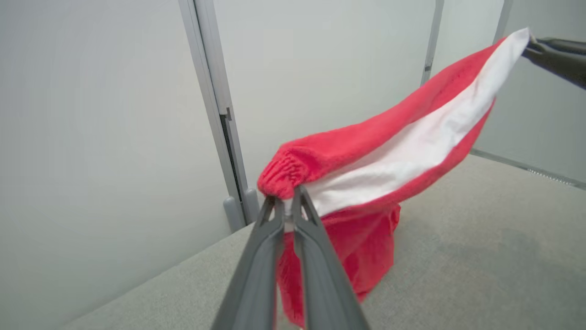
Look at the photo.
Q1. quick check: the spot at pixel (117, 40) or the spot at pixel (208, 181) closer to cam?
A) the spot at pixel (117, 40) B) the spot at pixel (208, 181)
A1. A) the spot at pixel (117, 40)

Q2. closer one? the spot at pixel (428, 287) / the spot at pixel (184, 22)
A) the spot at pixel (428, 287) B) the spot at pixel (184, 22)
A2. A) the spot at pixel (428, 287)

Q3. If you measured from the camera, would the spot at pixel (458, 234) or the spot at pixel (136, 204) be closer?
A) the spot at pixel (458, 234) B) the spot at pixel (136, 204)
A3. A) the spot at pixel (458, 234)

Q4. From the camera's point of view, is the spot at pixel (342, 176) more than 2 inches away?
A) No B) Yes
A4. B) Yes

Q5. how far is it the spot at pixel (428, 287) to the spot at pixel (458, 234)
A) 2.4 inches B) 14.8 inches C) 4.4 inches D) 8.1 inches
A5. C) 4.4 inches

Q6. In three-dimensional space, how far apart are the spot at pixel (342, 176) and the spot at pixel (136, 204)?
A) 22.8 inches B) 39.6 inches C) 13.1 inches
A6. A) 22.8 inches

